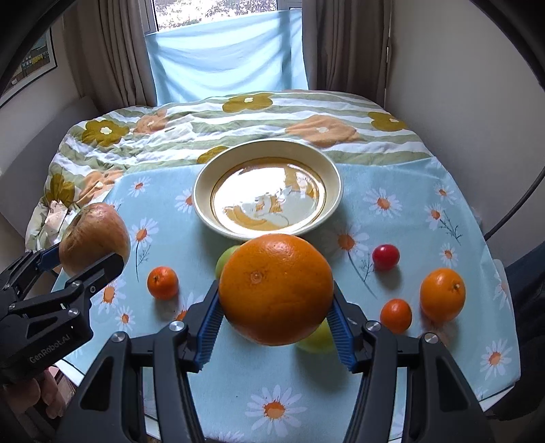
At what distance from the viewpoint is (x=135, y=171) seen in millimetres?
708

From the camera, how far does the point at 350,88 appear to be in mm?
1099

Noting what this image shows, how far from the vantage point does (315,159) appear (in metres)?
0.301

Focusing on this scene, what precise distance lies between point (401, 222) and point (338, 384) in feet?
0.730

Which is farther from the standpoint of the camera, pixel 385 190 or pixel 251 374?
pixel 385 190

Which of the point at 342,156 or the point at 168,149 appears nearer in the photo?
the point at 342,156

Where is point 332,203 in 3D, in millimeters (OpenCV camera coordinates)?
(70, -34, 241)

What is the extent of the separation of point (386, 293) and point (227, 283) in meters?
0.189

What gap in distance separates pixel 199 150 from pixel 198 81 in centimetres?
92.4

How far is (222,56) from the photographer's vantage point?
3.378ft

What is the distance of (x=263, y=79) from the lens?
1199 millimetres

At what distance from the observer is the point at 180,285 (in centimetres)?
22.3

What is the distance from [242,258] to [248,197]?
0.202 meters

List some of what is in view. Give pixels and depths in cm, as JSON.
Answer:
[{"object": "daisy tablecloth", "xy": [409, 211], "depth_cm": 26.5}, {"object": "flowered quilt", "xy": [204, 126], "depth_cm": 82.2}, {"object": "cream bowl", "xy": [204, 191], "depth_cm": 28.1}, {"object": "red cherry tomato", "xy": [386, 257], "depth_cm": 20.4}]

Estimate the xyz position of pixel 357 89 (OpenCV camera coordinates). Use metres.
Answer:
(0.575, -0.982, 1.097)

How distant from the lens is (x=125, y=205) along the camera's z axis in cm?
31.2

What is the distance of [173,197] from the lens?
1.018 feet
